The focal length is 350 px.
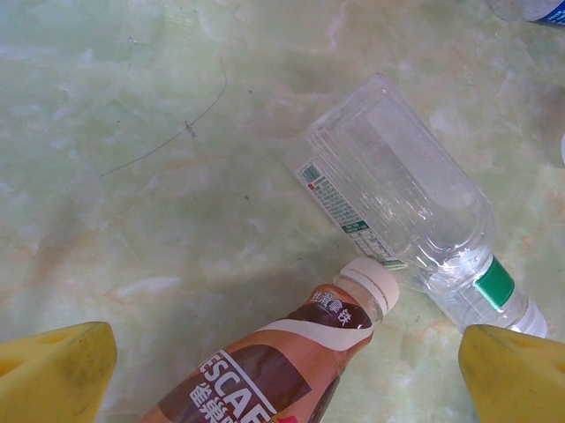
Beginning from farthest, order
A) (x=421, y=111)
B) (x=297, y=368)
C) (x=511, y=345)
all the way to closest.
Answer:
1. (x=421, y=111)
2. (x=297, y=368)
3. (x=511, y=345)

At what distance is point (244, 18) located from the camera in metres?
0.220

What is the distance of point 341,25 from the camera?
0.783 ft

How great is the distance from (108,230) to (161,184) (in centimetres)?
3.6

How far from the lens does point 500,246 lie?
23.9cm

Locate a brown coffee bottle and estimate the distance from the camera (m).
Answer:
[301, 339], 0.151 m

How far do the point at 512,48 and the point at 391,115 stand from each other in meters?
0.196

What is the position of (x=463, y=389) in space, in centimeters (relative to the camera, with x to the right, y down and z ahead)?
(11.1, 11.0, 21.1)

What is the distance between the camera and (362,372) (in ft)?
0.647

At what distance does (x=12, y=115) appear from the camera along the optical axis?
17.5cm

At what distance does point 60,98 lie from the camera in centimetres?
18.3

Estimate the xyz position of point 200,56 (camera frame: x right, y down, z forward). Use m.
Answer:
(-0.049, -0.093, 0.208)

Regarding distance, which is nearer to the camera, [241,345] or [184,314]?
[241,345]

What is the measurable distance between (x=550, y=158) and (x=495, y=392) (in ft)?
0.862

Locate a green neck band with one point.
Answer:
(496, 283)

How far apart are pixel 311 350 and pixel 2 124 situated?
187mm

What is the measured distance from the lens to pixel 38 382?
0.064 metres

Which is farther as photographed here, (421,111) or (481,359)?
(421,111)

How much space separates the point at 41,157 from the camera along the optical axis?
175mm
